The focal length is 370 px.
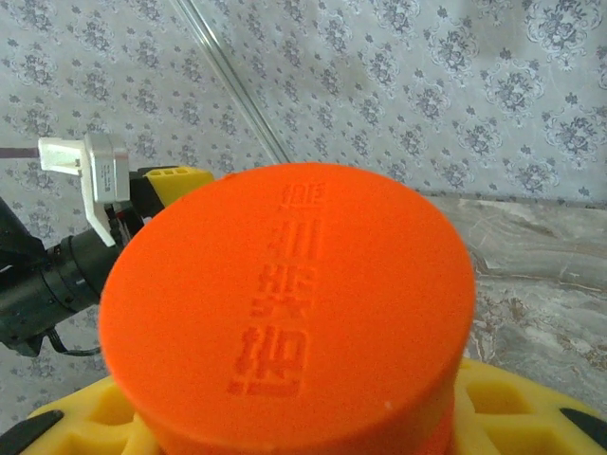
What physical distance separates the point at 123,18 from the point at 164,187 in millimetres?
519

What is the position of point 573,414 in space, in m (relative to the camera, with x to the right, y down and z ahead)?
(0.045, 0.031, 0.061)

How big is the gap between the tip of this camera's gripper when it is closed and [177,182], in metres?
0.30

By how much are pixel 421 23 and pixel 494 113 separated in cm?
14.7

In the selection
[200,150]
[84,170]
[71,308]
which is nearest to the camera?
[84,170]

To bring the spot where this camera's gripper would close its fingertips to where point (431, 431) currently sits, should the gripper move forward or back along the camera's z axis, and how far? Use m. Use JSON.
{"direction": "back", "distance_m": 0.037}

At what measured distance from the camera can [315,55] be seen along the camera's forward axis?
0.62m

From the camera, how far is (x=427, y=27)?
1.498ft

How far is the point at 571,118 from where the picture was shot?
41.5cm

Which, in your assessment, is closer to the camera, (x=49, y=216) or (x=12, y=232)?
(x=12, y=232)

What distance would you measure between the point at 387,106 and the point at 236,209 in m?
0.57

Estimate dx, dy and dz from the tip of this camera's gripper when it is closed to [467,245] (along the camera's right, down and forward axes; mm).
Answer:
(225, -10, 421)

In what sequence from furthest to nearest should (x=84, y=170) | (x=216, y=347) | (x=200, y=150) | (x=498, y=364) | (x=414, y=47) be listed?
1. (x=200, y=150)
2. (x=414, y=47)
3. (x=498, y=364)
4. (x=84, y=170)
5. (x=216, y=347)

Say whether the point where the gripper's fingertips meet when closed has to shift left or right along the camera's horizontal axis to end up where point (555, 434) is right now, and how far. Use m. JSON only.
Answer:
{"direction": "right", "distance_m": 0.038}

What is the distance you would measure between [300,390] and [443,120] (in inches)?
22.09

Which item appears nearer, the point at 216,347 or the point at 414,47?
the point at 216,347

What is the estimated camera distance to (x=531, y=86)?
42.2cm

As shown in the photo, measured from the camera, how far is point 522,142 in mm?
476

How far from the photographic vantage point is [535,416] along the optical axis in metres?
0.06

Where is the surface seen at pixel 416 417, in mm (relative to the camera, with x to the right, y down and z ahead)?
(14, 23, 44)

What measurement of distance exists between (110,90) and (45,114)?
4.57 inches

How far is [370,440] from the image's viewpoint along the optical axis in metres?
0.04

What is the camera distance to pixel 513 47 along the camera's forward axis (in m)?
0.41

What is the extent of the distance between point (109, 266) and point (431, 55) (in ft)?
1.48

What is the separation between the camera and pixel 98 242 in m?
0.28

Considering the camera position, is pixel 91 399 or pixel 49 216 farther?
pixel 49 216

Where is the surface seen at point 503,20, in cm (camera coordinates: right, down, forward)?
(21.4, -22.4, 39.5)
